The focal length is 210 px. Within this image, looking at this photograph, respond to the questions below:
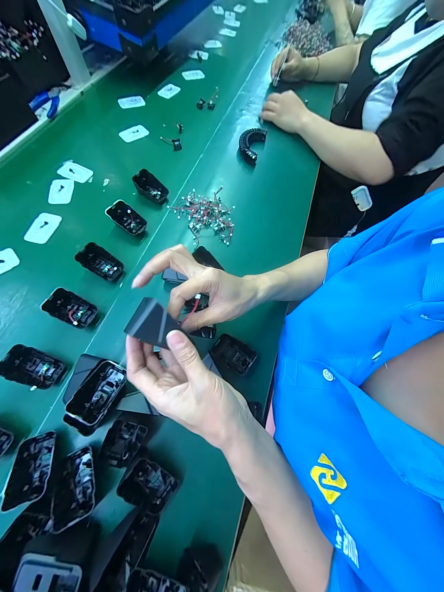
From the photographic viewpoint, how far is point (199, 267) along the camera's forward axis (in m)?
0.239

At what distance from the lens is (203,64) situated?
2.407 ft

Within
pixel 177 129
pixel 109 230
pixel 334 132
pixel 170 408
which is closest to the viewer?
pixel 170 408

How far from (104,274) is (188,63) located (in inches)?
34.47

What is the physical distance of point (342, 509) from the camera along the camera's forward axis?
0.499 feet

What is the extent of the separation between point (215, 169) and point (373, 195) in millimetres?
531

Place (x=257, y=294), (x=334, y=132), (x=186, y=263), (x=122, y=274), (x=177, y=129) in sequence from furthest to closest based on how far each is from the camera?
(x=177, y=129), (x=334, y=132), (x=122, y=274), (x=257, y=294), (x=186, y=263)

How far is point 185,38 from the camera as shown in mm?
881

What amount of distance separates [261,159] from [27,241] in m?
0.565

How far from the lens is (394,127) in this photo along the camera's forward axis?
441 mm

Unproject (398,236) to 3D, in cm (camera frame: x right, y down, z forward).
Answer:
(17.5, -6.0, 20.0)

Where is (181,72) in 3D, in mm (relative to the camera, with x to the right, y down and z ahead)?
(-136, -753, 679)

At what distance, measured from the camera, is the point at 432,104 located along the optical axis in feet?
1.342

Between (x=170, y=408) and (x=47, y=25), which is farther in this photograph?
(x=47, y=25)

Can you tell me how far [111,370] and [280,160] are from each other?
0.624 metres

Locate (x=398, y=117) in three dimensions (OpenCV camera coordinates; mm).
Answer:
(388, -395, 437)

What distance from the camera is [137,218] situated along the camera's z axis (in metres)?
0.413

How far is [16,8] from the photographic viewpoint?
0.482 metres

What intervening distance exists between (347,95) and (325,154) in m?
0.372

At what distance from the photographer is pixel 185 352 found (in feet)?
0.653

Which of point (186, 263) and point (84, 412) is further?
point (84, 412)

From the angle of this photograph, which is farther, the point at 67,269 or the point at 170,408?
the point at 67,269

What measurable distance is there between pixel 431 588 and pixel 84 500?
0.330m
